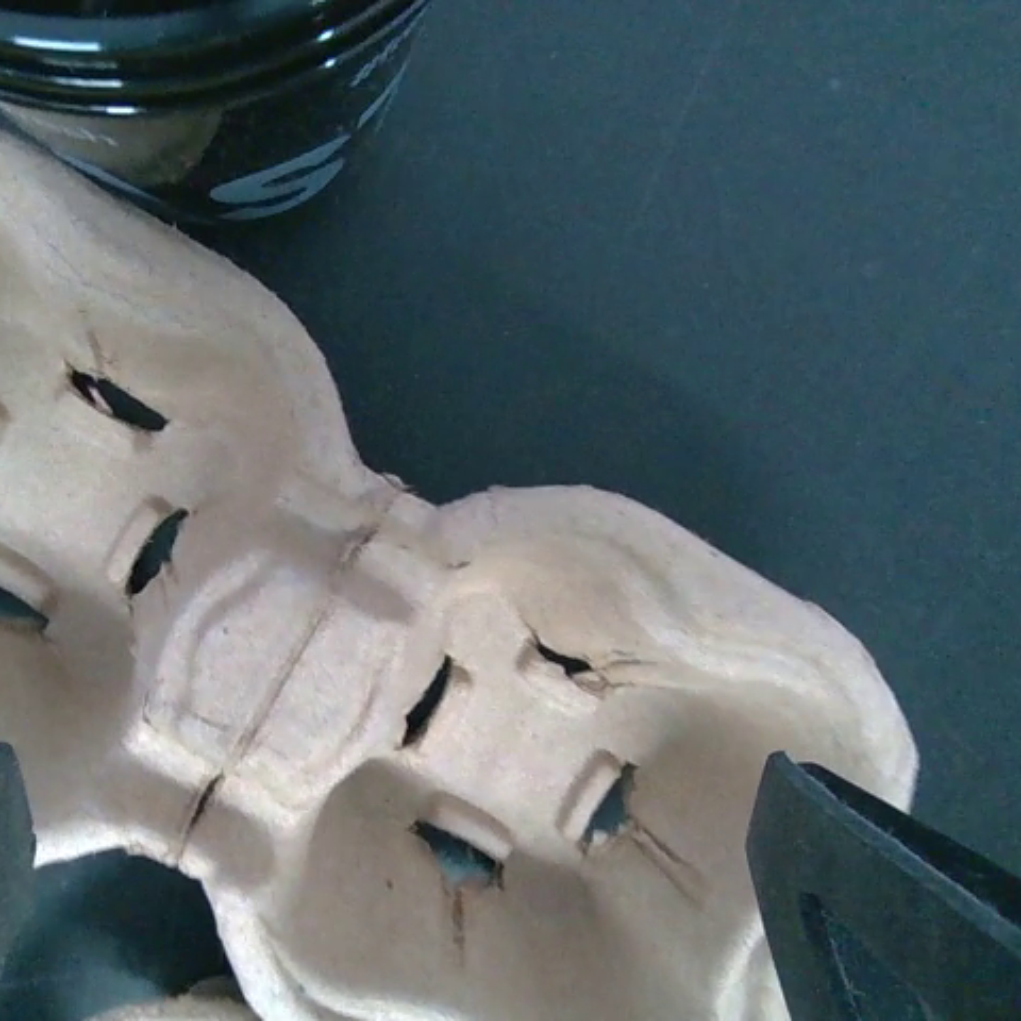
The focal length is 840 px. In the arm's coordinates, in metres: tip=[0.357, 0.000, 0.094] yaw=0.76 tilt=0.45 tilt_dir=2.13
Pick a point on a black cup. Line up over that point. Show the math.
Black cup: pixel (218, 111)
Going straight down, the gripper lands at: (372, 722)
Offset right in the picture ~ -0.021 m
Offset up in the picture ~ 0.078 m
Picture right, in the arm's axes = (cos(yaw), sin(yaw)) = (cos(0.76), sin(0.76)) = (0.725, 0.689)
Picture up, in the arm's axes = (-sin(yaw), cos(yaw)) = (-0.689, 0.725)
Move = offset right * picture right + offset up * picture up = -0.021 * (0.725, 0.689) + 0.078 * (-0.689, 0.725) = (-0.069, 0.042) m
Goal = tip + move = (0.357, 0.000) + (-0.069, 0.042) = (0.288, 0.042) m
Distance to move = sqrt((-0.069)**2 + 0.042**2) = 0.081 m
Lined up before the move (within 0.02 m)? 0.081 >= 0.02, so no
